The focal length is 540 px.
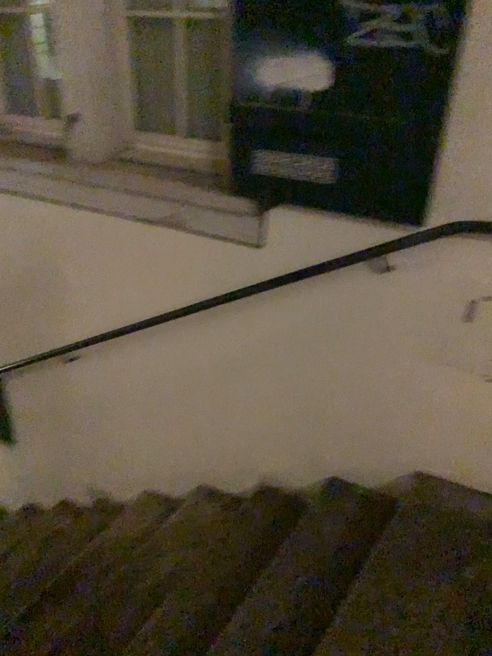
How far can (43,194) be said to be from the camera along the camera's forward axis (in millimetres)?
2107

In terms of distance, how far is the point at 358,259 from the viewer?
167 cm

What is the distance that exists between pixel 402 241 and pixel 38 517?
2471 millimetres

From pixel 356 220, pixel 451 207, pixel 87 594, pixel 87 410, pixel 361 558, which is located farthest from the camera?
pixel 87 410

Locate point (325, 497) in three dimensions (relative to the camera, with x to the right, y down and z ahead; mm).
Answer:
(297, 650, 2004)

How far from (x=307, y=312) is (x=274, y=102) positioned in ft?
2.21

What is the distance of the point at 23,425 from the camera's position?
2883mm

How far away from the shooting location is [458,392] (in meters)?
1.68

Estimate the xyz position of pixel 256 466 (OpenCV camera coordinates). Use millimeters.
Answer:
(46, 598, 2234)

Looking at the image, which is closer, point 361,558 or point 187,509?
point 361,558

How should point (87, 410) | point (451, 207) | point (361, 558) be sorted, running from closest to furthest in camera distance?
point (451, 207) → point (361, 558) → point (87, 410)

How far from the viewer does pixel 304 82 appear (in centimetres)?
148

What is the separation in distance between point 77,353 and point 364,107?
1644 mm

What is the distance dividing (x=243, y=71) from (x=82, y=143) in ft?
2.54

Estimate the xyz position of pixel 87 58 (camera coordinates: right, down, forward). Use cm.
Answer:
(-57, -94, 195)

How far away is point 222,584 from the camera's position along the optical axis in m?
1.86

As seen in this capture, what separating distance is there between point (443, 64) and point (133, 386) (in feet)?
5.57

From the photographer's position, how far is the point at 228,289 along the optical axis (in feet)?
6.40

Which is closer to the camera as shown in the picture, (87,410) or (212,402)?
(212,402)

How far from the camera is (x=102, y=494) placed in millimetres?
2768

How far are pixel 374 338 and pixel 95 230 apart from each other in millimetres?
1143

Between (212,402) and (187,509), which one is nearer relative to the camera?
(212,402)

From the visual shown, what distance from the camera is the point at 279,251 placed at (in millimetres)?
1793
